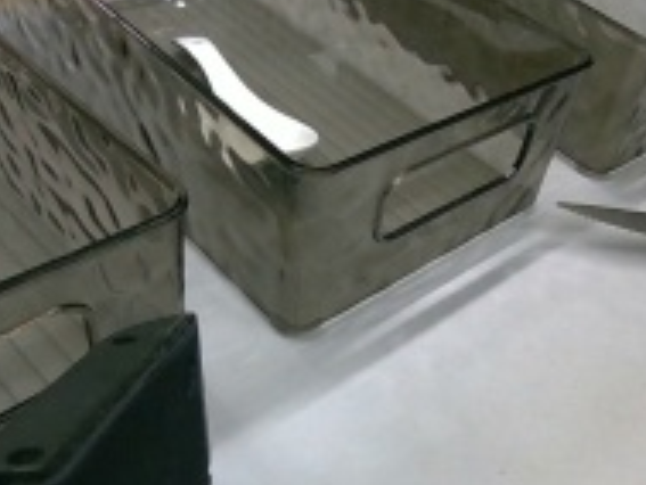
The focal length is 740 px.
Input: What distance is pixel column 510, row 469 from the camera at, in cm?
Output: 24.0 cm
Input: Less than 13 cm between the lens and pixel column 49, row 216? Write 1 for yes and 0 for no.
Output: 0
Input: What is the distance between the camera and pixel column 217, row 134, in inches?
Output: 9.9 in
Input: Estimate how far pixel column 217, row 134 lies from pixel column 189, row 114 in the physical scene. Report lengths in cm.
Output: 1.7 cm
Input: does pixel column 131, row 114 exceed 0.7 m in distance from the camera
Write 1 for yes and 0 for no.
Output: 0
